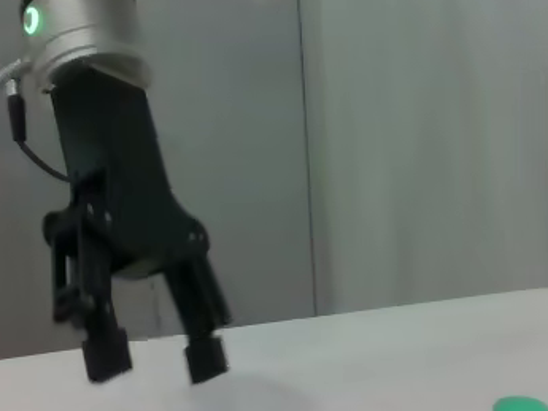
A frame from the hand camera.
Out of pixel (339,222) and pixel (65,357), closest to the camera is pixel (65,357).
In this image, the depth of pixel (162,45) is roughly 7 feet.
Of the two, pixel (520,197) and pixel (302,308), the farther is pixel (302,308).
The z-distance from the camera to pixel (226,161) is 7 feet.
